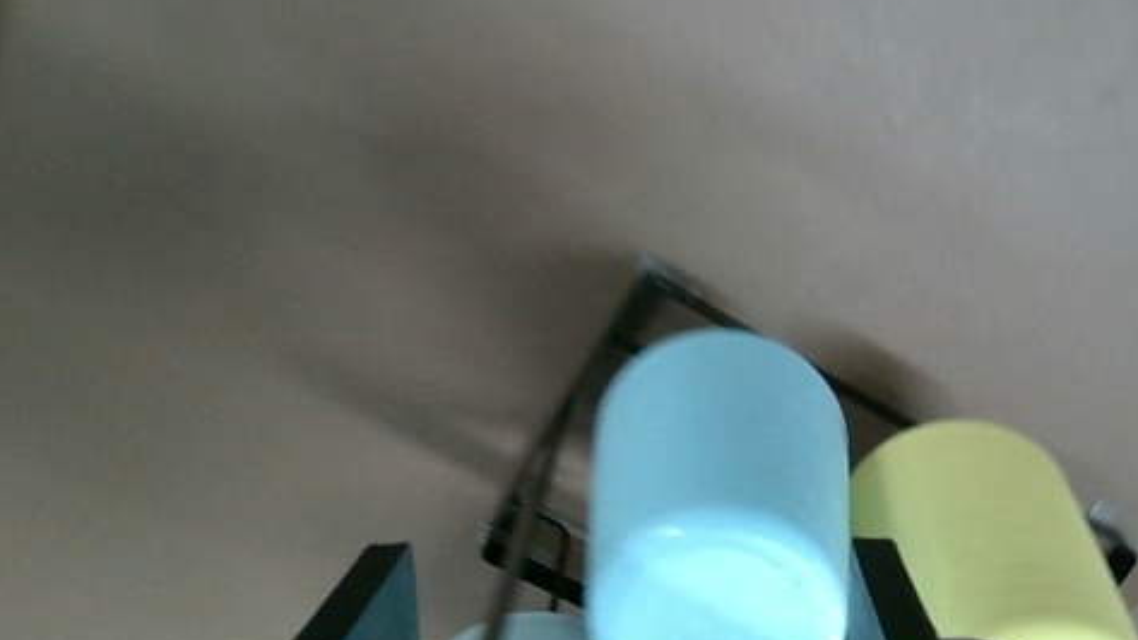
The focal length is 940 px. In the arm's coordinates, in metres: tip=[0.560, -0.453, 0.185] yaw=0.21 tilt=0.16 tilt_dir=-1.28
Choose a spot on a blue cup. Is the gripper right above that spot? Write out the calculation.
Blue cup: pixel (718, 528)
Spot straight below the gripper: (652, 342)
Offset right in the picture ~ 0.016 m
Offset up in the picture ~ -0.015 m
Picture right, in the arm's axes = (cos(yaw), sin(yaw)) = (cos(0.21), sin(0.21)) = (0.978, 0.208)
Picture up, in the arm's axes = (-sin(yaw), cos(yaw)) = (-0.208, 0.978)
Move = offset right * picture right + offset up * picture up = 0.016 * (0.978, 0.208) + (-0.015) * (-0.208, 0.978) = (0.019, -0.011) m
New position = tip + move = (0.560, -0.453) + (0.019, -0.011) = (0.579, -0.464) m
Length of the move = sqrt(0.019**2 + (-0.011)**2) = 0.022 m
Lined up (within 0.02 m)? 0.022 >= 0.02, so no
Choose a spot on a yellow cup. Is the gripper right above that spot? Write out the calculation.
Yellow cup: pixel (987, 537)
Spot straight below the gripper: (652, 342)
Offset right in the picture ~ 0.087 m
Offset up in the picture ~ -0.039 m
Picture right, in the arm's axes = (cos(yaw), sin(yaw)) = (cos(0.21), sin(0.21)) = (0.978, 0.208)
Picture up, in the arm's axes = (-sin(yaw), cos(yaw)) = (-0.208, 0.978)
Move = offset right * picture right + offset up * picture up = 0.087 * (0.978, 0.208) + (-0.039) * (-0.208, 0.978) = (0.093, -0.020) m
New position = tip + move = (0.560, -0.453) + (0.093, -0.020) = (0.653, -0.473) m
Length of the move = sqrt(0.093**2 + (-0.020)**2) = 0.095 m
Lined up (within 0.02 m)? 0.095 >= 0.02, so no
